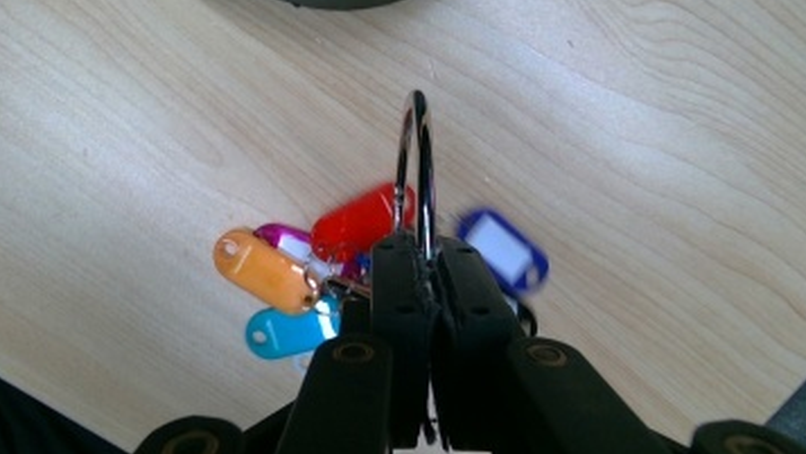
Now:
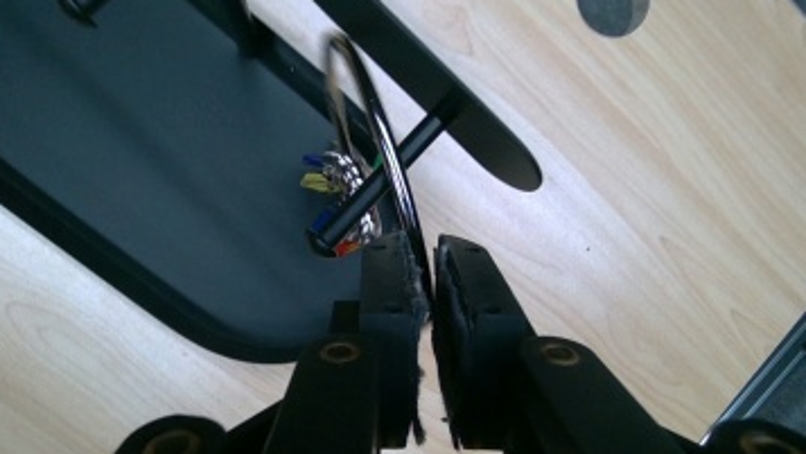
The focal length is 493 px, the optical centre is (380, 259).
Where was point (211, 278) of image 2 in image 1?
out of view
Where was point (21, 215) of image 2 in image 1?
out of view
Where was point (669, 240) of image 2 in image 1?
out of view
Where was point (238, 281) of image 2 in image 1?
out of view
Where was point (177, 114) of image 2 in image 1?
out of view
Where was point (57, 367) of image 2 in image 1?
[18, 43]
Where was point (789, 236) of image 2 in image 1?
out of view
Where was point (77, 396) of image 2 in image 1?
[54, 90]
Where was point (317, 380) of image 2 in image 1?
on the gripper
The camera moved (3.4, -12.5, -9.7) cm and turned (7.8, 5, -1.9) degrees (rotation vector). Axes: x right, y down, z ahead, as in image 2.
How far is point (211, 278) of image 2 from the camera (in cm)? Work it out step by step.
Match in image 1: out of view, so can't triangulate
Depth ≈ 28.6 cm
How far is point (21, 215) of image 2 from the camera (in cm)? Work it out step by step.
Match in image 1: out of view, so can't triangulate
Depth ≈ 27.2 cm
